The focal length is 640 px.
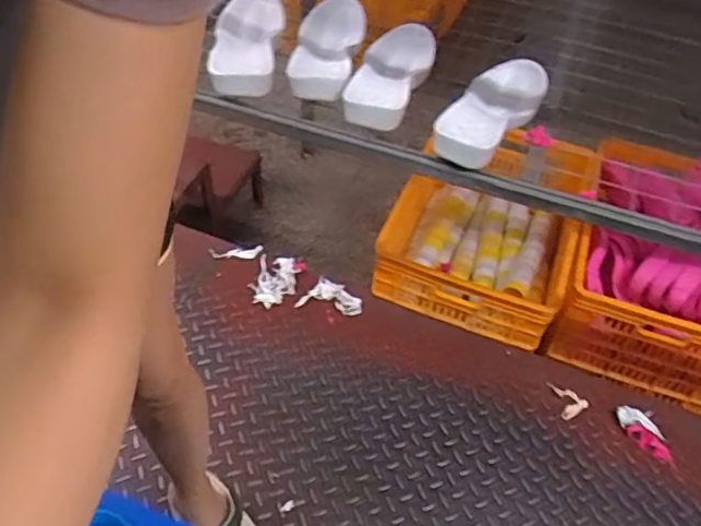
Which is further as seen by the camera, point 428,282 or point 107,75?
point 428,282

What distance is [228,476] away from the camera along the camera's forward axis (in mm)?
1051

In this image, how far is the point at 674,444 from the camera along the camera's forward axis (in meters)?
1.102

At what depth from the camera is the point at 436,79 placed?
139.4 cm

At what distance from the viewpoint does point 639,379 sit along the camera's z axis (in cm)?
152.8

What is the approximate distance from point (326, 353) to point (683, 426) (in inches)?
25.11

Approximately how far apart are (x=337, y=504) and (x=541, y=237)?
945 mm

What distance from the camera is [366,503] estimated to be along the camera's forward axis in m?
1.041

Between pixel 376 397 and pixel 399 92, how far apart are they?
1.782 ft

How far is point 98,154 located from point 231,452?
0.932m

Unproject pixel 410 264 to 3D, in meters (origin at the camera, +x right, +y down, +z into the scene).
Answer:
(0.151, 0.004, 1.603)

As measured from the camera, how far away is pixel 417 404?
45.04 inches

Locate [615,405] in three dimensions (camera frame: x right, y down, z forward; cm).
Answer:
(48.7, 26.2, 117.0)

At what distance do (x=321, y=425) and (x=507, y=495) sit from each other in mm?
335

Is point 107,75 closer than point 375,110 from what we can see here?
Yes

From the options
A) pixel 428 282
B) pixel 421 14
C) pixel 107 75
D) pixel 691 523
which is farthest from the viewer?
pixel 421 14

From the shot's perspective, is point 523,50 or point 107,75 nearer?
point 107,75

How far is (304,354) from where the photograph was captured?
3.983 feet

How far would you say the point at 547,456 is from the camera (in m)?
1.092

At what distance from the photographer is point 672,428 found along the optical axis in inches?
43.34

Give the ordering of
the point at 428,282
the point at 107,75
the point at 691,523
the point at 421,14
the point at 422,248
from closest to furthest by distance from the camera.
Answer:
1. the point at 107,75
2. the point at 691,523
3. the point at 428,282
4. the point at 422,248
5. the point at 421,14

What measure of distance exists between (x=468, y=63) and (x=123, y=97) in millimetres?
1212

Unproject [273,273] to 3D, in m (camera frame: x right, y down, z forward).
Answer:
(-0.159, 0.021, 1.306)
